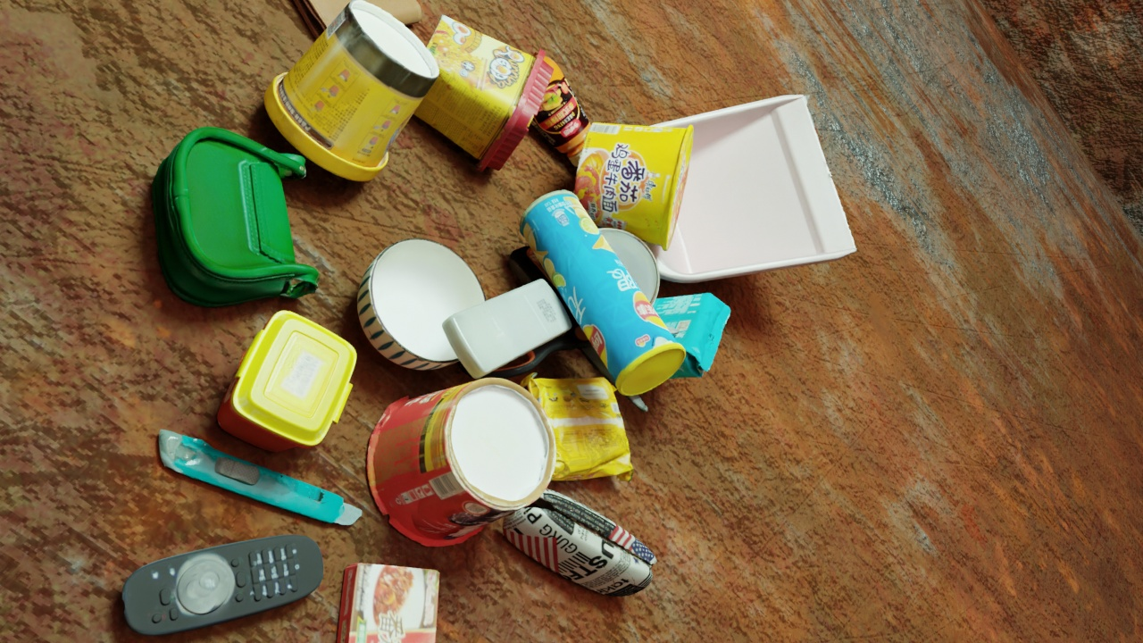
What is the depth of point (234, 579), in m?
0.57
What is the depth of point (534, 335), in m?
0.80
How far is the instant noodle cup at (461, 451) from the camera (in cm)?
69.2
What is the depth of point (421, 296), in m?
0.70
